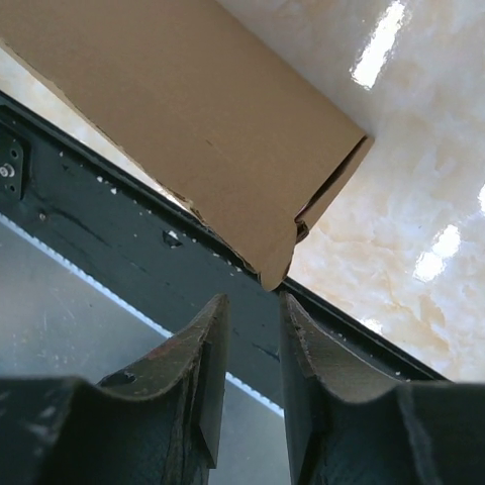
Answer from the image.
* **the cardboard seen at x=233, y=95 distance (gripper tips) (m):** 0.103
